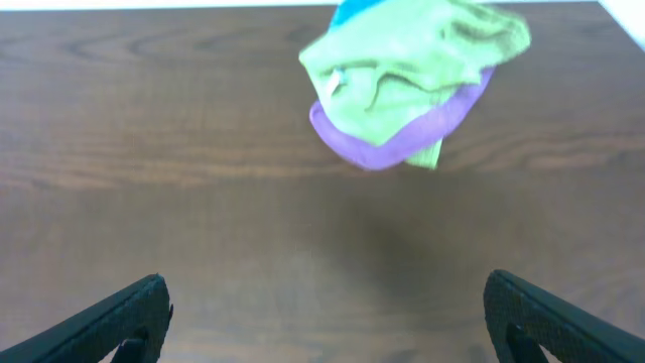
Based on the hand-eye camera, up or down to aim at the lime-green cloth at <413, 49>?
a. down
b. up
b.
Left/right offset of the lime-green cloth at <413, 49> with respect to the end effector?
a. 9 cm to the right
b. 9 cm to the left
a.
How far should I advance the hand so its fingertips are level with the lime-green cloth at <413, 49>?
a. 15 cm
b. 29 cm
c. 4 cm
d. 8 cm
b.
